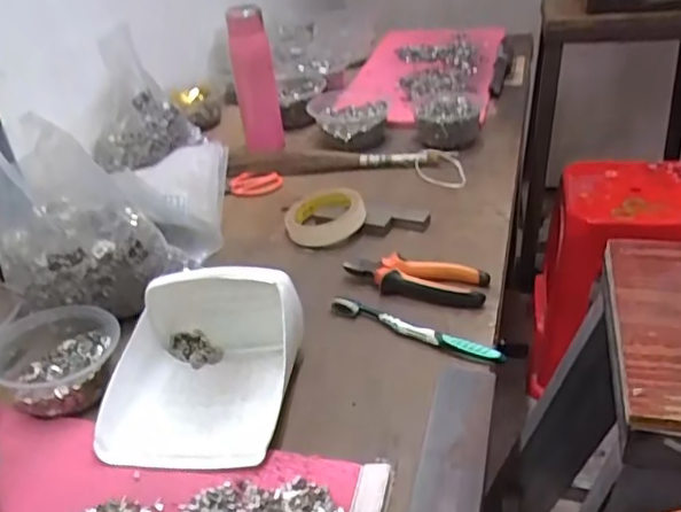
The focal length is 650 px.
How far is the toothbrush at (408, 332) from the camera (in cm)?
62.4
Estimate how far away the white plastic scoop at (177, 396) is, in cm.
55.6
